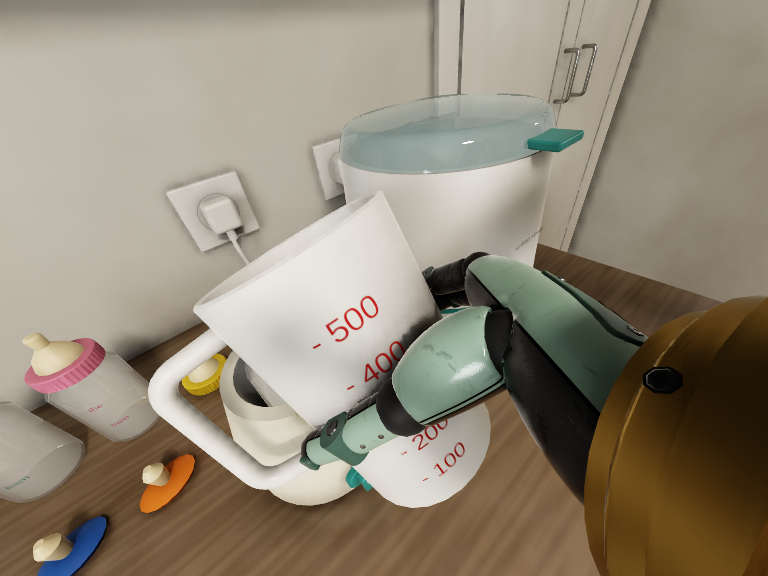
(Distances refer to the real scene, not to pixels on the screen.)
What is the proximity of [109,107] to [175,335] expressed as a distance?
28.3cm

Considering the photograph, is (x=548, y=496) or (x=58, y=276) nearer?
(x=548, y=496)

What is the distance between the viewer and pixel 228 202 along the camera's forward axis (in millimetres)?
360

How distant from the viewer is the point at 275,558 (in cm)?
21.1

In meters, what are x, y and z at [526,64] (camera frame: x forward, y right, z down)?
(0.663, 0.330, -0.517)

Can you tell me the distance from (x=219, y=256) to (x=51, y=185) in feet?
0.55

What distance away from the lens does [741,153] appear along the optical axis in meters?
0.98

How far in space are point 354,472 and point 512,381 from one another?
188 millimetres

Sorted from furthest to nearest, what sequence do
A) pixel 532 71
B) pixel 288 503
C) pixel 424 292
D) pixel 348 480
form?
pixel 532 71
pixel 288 503
pixel 348 480
pixel 424 292

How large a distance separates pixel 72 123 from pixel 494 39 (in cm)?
67.9

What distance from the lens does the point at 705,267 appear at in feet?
3.93

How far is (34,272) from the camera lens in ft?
0.98

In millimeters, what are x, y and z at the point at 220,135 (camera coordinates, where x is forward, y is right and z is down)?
(353, -201, -188)

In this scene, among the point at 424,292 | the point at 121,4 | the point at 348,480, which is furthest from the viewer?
the point at 121,4

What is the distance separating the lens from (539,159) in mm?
235

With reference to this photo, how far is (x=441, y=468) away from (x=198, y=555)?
0.746 feet

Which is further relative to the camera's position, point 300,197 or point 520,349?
point 300,197

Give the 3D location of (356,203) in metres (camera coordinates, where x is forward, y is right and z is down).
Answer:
(0.146, -0.014, -0.043)

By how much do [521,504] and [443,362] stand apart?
221mm

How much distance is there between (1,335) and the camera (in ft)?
0.99

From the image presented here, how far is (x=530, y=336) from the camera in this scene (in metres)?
0.07

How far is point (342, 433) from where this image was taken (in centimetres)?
9.9

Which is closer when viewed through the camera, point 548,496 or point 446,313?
point 548,496
